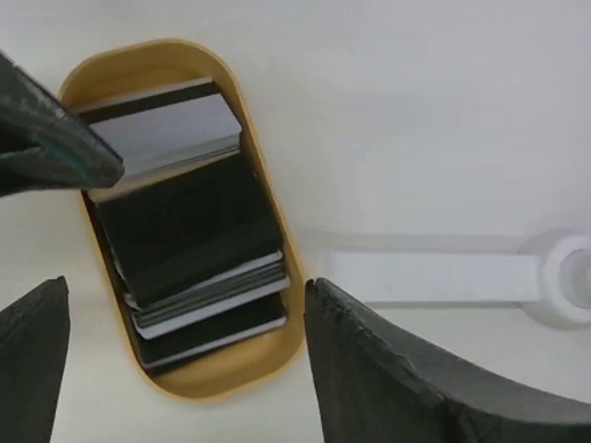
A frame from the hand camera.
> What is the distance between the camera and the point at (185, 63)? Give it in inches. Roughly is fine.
~13in.
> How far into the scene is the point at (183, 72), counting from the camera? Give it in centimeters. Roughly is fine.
~33cm.
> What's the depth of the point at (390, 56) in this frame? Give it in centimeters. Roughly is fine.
~40cm.
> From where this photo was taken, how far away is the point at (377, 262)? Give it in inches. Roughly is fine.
~14in.
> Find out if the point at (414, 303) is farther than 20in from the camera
No.
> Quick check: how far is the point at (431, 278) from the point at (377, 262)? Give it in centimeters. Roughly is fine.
~4cm.
